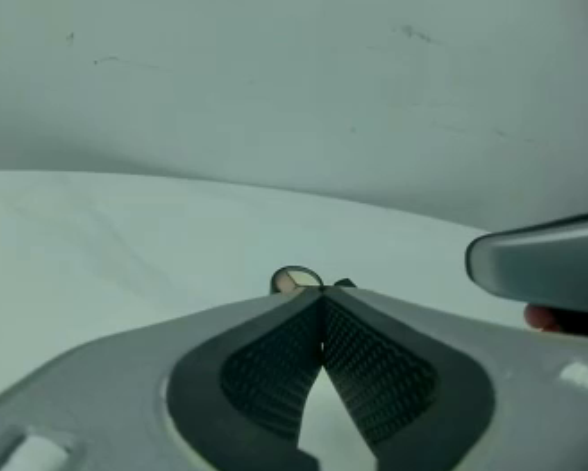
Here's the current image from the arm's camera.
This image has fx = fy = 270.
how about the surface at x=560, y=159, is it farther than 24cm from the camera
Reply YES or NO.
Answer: YES
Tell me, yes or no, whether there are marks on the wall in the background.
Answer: Yes, there are a few dark scuffs.
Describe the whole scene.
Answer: A gripper with grey arms and dark, textured pads reaches over a pale surface, with a scuffed, light-coloured wall behind it. A small round item with a dark rim and tan and cream sections sits just beyond the fingertips, next to a small dark object. A grey object with a dark edge comes in from the right, with something reddish beneath it.
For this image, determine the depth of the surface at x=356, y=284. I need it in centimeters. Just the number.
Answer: 29.5
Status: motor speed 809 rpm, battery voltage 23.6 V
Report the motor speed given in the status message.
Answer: 809 rpm
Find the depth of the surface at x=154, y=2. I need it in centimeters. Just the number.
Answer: 28.9
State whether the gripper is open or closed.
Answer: The gripper is closed, with its fingertips touching.
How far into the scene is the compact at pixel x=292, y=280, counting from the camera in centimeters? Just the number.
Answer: 26.5
